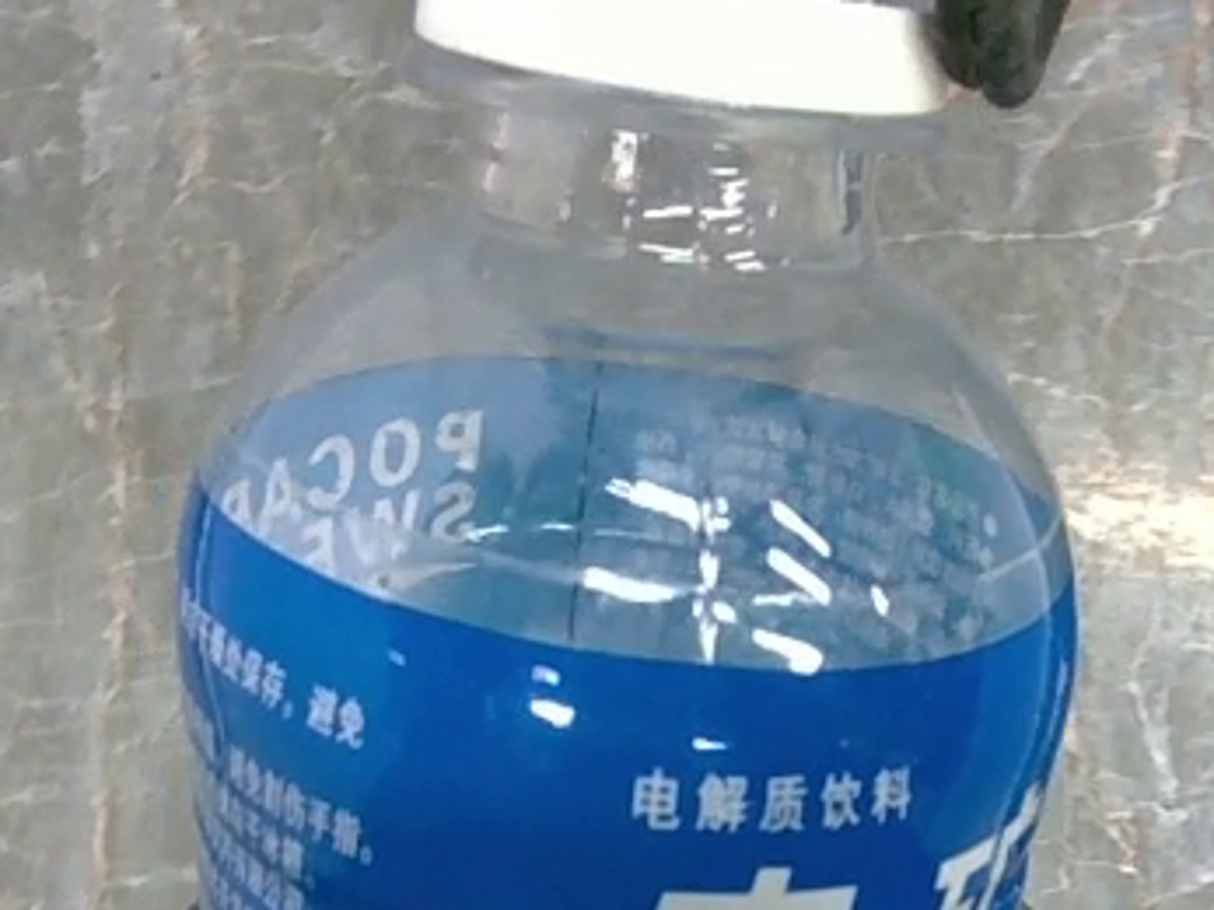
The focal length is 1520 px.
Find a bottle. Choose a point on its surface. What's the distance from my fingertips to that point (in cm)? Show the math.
Where the fingertips would meet: pixel (619, 866), depth: about 14.9 cm
Bottle: pixel (631, 547), depth: about 7.6 cm
Ahead = object depth - fingertip depth = 7.6 - 14.9 = -7.3 cm
Right of the fingertips: about 0.2 cm
Down from the fingertips: about -2.5 cm
Distance = sqrt(ahead^2 + right^2 + down^2) = sqrt((-7.3)^2 + 0.2^2 + (-2.5)^2) = 7.7 cm
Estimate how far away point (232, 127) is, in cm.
30.2
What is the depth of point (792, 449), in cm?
8.0
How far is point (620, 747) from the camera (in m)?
0.074
